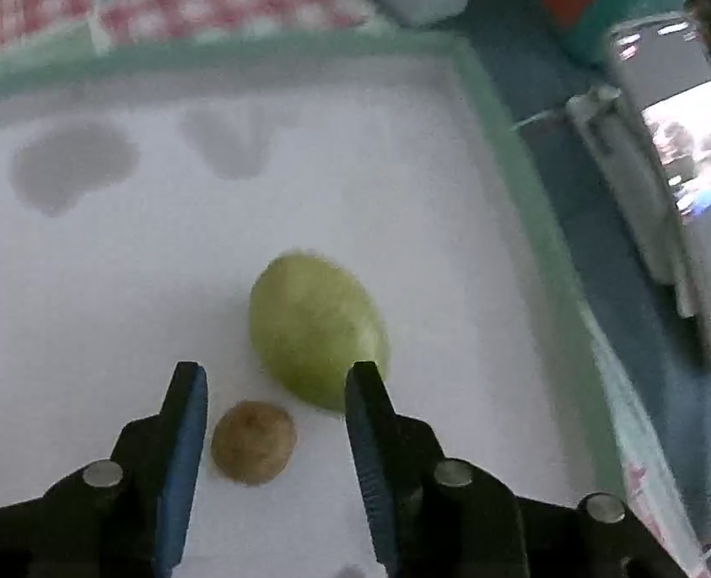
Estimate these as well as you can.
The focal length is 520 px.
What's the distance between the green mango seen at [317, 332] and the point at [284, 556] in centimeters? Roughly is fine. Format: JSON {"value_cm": 7}
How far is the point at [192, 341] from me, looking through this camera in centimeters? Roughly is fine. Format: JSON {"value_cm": 17}
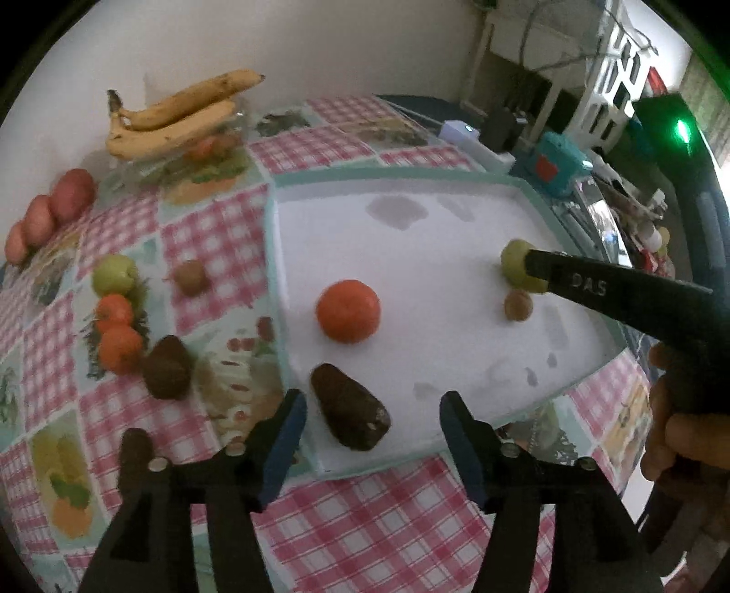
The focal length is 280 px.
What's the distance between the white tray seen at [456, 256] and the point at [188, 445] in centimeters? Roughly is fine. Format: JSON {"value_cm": 25}
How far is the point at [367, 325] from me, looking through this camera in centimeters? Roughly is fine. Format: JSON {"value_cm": 16}
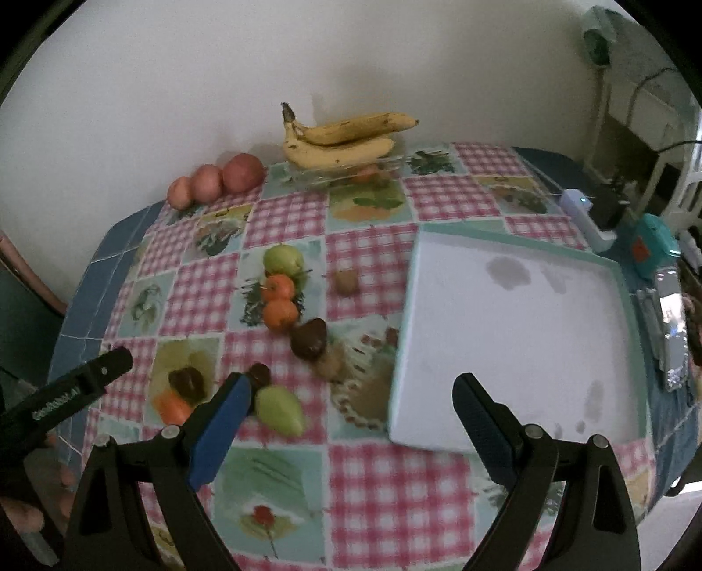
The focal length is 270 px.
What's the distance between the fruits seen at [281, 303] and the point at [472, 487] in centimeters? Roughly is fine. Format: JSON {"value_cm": 25}
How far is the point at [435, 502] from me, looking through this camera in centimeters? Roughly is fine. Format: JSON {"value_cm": 17}
